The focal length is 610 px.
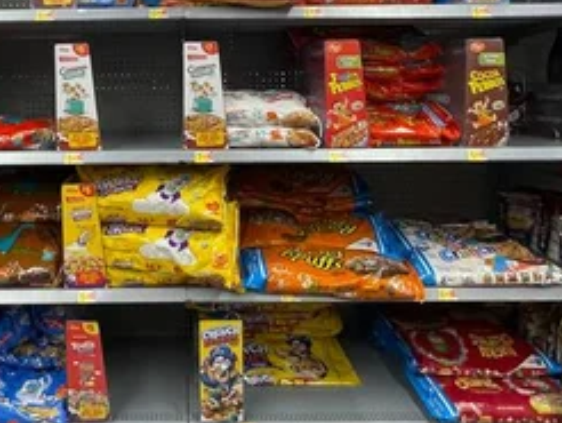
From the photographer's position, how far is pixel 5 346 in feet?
7.35

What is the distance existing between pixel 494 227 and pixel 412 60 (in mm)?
793

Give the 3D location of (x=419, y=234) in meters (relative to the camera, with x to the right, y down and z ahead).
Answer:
(0.51, 0.06, 2.52)

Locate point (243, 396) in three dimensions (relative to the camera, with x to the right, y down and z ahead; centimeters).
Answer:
(-15, 62, 226)

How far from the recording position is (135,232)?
204 cm

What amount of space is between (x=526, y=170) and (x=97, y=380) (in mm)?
1966

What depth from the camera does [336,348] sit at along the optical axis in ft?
9.03

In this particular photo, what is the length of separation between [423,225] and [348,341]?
2.20 feet

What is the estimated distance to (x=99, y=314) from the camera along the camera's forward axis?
283 centimetres

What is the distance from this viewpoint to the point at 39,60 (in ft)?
8.19

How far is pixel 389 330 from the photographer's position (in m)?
2.75

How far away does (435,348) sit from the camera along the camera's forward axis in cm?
258

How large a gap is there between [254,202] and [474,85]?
0.88 metres

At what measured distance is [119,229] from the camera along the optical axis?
6.70ft

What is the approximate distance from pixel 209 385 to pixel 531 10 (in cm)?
161

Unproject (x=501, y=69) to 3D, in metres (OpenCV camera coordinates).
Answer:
(0.71, -0.48, 2.10)

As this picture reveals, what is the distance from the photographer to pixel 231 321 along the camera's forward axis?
2121mm

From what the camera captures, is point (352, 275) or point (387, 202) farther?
point (387, 202)

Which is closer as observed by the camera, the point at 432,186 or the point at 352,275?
the point at 352,275

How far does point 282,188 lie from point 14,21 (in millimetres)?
1206
